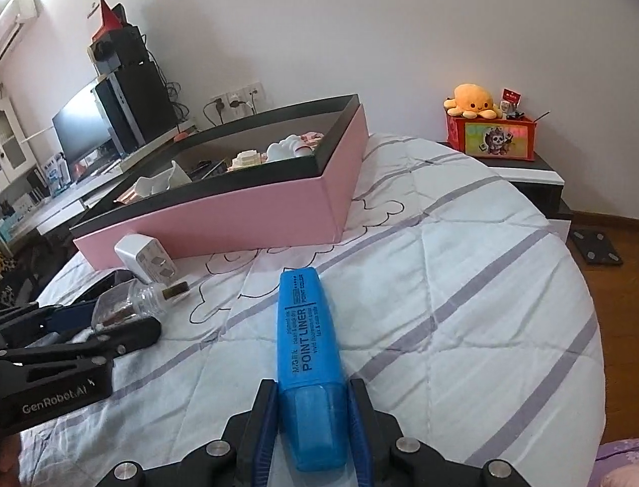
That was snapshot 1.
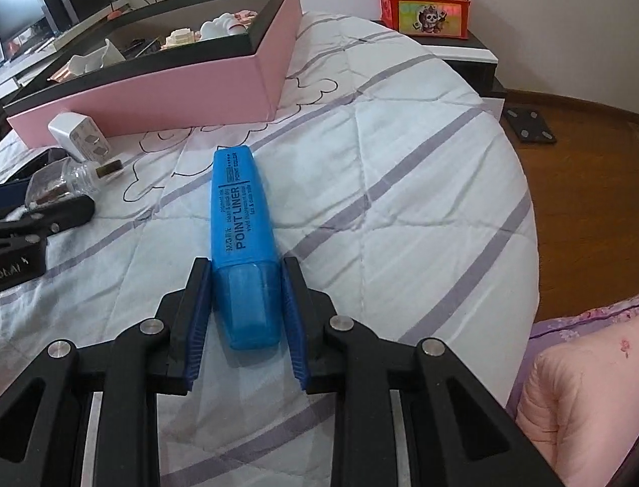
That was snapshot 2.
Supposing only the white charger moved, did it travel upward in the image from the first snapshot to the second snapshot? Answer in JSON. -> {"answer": "yes"}
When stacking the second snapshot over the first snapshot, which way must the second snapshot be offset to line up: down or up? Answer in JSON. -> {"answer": "down"}
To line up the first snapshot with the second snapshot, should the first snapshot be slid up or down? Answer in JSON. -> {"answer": "up"}
